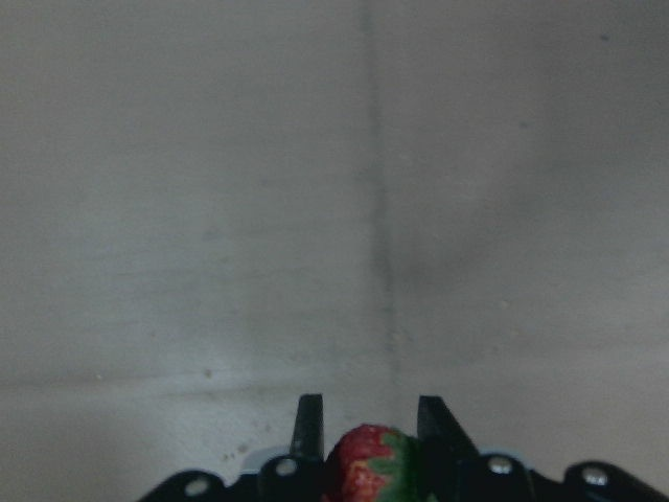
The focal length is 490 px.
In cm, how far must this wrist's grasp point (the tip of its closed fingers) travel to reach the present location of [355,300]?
7.6

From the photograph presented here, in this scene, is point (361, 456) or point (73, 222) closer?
point (361, 456)

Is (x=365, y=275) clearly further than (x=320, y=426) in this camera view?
Yes

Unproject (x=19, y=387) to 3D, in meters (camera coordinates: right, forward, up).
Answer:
(-0.155, 0.237, -0.067)

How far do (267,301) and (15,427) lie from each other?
5.61 inches

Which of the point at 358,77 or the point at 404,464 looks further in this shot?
the point at 358,77

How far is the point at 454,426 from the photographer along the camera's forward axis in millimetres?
135

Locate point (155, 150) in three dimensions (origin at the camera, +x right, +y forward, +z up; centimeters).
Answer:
(-8.2, 21.9, 4.6)

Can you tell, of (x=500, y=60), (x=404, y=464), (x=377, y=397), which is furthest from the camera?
(x=377, y=397)

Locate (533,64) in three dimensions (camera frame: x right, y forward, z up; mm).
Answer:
(85, 211, 81)

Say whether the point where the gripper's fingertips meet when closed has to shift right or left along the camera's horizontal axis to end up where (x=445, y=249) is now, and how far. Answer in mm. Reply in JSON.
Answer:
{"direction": "right", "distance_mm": 38}

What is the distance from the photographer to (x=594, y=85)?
211mm

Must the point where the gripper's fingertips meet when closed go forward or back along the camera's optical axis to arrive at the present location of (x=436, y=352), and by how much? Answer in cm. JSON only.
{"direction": "forward", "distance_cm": 7.0}

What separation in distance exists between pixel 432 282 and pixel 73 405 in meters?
0.184

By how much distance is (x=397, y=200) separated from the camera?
0.723 feet

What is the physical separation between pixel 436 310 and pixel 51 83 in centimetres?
20.2

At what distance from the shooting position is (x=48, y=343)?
23.3 cm

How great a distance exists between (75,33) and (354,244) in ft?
0.506

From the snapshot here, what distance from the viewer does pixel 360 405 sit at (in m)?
0.234

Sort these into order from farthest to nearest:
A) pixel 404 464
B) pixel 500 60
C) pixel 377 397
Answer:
1. pixel 377 397
2. pixel 500 60
3. pixel 404 464

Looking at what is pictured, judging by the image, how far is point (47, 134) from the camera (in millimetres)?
219

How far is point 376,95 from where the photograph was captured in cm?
21.4

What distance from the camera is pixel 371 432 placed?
13.6 cm

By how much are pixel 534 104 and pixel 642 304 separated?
0.106m

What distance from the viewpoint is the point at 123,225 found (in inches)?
8.84

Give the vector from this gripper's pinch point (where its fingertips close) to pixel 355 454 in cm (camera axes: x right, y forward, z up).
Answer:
(-0.7, -3.0, 0.3)
